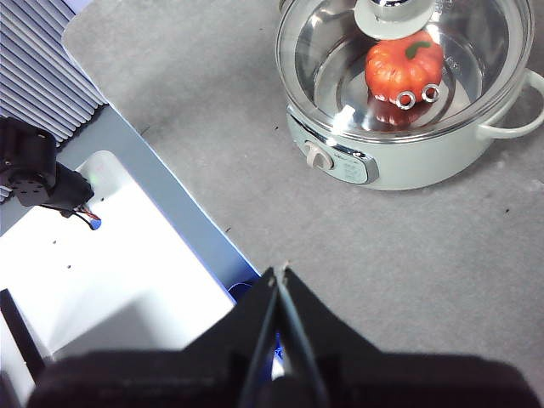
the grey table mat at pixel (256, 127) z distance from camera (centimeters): 54.4
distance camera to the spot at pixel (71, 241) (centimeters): 54.3
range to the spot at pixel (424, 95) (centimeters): 40.1
